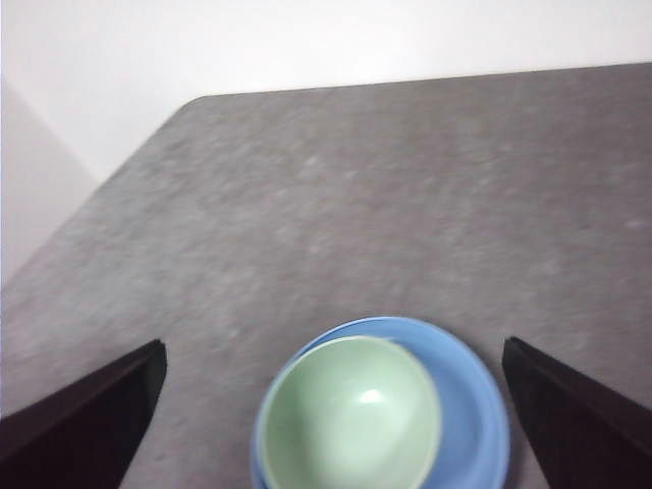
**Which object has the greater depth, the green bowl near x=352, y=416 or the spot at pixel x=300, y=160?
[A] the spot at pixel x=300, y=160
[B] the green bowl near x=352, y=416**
A

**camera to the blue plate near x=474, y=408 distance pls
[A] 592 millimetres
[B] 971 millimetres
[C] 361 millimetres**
C

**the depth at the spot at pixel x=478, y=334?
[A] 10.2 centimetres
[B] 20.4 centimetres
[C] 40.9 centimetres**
C

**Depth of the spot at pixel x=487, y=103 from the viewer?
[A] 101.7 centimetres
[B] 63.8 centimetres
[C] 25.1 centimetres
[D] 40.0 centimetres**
B

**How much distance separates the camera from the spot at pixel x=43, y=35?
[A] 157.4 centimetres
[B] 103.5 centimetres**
B

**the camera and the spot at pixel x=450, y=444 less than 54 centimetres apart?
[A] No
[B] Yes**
B

